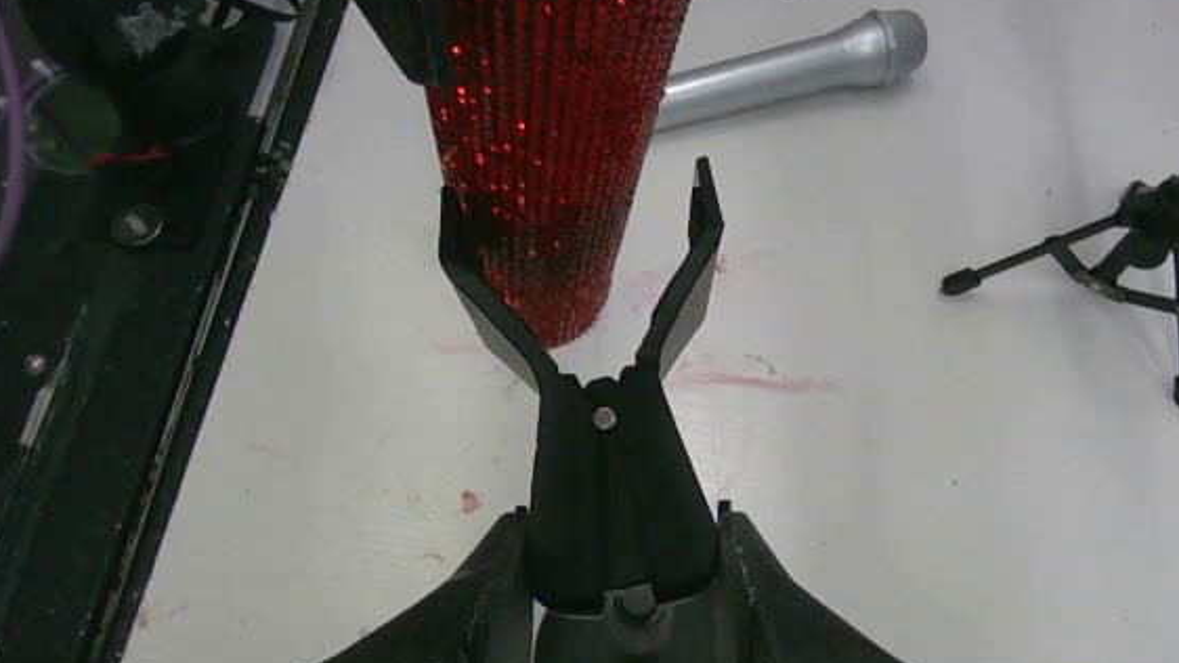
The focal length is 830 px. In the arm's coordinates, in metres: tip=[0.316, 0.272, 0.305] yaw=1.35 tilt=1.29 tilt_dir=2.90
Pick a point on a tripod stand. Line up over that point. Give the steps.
Tripod stand: at (1159, 217)
Going straight down, the gripper lands at: (630, 535)
Gap right in the picture: about 0.286 m
Gap up in the picture: about 0.232 m
Picture right, in the arm's axes = (cos(yaw), sin(yaw)) = (cos(1.35), sin(1.35)) = (0.219, 0.976)
Picture up, in the arm's axes = (-sin(yaw), cos(yaw)) = (-0.976, 0.219)
Move = gap right * picture right + gap up * picture up = 0.286 * (0.219, 0.976) + 0.232 * (-0.976, 0.219) = (-0.164, 0.330) m
New position = tip + move = (0.316, 0.272) + (-0.164, 0.330) = (0.152, 0.602) m
Length of the move = sqrt((-0.164)^2 + 0.330^2) = 0.369 m
Lined up before the move (within 0.02 m)? 0.369 >= 0.02, so no
